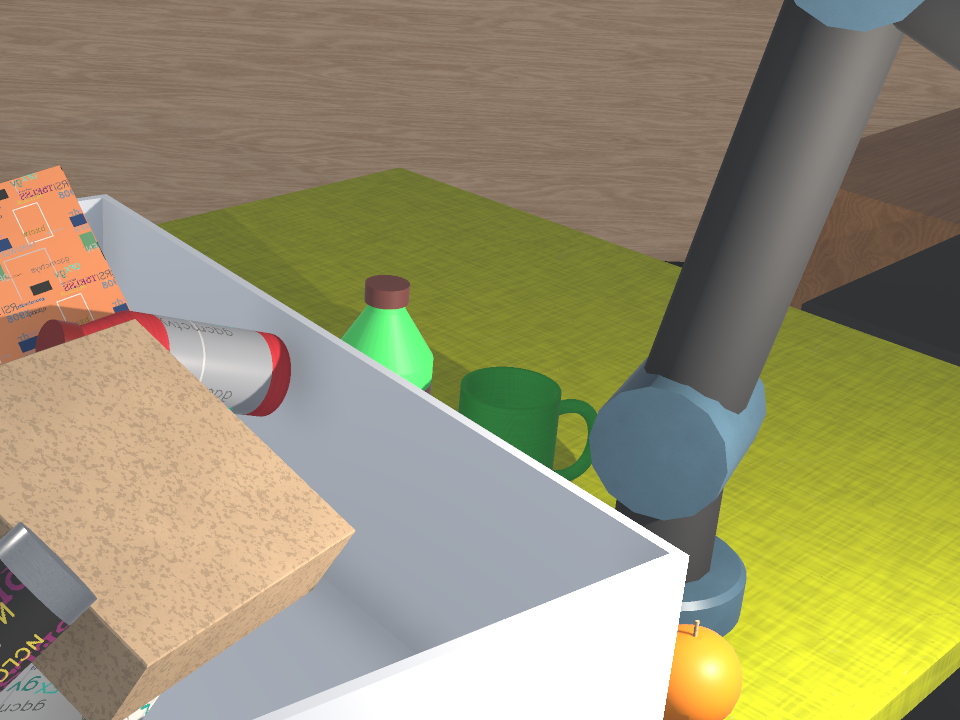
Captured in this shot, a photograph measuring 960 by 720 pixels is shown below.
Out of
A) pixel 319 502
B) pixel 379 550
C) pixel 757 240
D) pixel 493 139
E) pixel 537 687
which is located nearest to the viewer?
pixel 537 687

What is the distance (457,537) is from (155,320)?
0.214m

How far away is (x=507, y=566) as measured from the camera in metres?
0.832

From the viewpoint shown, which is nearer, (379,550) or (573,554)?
(573,554)

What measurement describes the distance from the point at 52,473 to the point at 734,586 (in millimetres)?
455

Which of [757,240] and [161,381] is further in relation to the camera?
[757,240]

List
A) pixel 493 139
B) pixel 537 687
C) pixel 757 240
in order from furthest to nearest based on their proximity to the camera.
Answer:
pixel 493 139, pixel 757 240, pixel 537 687

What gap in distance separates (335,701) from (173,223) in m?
1.058

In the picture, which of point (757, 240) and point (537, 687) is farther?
point (757, 240)

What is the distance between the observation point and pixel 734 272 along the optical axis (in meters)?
0.864

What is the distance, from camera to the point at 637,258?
1611 mm

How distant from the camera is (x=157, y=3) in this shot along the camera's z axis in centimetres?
352.6

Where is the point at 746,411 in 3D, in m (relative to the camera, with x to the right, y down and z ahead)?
(0.163, 0.031, 0.930)

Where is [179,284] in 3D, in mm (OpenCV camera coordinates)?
(-210, -53, 1063)

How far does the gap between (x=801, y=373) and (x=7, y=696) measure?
84.1 cm

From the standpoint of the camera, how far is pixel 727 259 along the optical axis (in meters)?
0.864

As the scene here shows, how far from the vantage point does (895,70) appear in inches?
149.33

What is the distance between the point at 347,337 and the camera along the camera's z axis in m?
1.023

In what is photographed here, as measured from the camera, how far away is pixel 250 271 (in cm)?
148.4

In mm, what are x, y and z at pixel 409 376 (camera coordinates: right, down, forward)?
(-47, 11, 1012)

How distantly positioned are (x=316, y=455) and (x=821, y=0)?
415 millimetres

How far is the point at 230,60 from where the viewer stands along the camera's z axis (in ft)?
11.809

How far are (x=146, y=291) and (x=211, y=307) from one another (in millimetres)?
94
